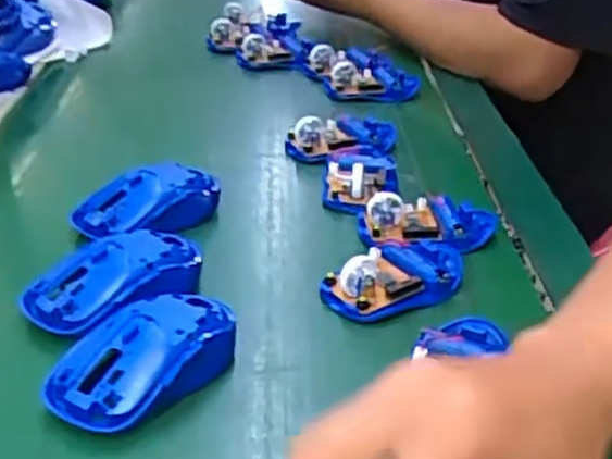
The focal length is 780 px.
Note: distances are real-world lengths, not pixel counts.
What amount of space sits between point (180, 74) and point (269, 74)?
108 mm

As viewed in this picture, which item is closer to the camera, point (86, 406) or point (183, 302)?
point (86, 406)

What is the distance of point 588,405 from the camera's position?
279 mm

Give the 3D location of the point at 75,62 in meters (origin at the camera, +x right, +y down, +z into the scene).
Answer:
(-0.232, -0.169, 0.846)

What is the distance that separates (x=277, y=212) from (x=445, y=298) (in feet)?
0.484

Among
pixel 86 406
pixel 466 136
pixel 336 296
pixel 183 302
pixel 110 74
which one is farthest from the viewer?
pixel 110 74

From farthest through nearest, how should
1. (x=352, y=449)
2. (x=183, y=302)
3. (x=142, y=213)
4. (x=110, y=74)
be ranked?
(x=110, y=74) > (x=142, y=213) > (x=183, y=302) > (x=352, y=449)

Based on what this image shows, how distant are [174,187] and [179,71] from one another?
1.256ft

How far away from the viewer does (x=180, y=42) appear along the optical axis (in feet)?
3.163

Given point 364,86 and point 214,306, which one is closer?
point 214,306

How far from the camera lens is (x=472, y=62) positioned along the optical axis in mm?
808

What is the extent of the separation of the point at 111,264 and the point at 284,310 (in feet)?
0.330

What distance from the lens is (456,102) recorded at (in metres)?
0.763

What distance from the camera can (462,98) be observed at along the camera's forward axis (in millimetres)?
771

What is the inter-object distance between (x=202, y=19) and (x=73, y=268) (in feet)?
2.120

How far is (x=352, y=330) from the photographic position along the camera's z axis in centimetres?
45.5

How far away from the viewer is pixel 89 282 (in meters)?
0.449

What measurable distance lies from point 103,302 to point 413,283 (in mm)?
179

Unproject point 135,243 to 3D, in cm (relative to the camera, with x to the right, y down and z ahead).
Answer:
(-9.9, 0.9, 47.3)

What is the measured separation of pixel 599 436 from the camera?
278 mm

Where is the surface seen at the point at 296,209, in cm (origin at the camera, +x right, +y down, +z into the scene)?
(-0.6, -1.4, 58.7)

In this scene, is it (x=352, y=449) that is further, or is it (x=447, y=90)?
(x=447, y=90)

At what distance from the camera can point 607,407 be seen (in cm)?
28.8
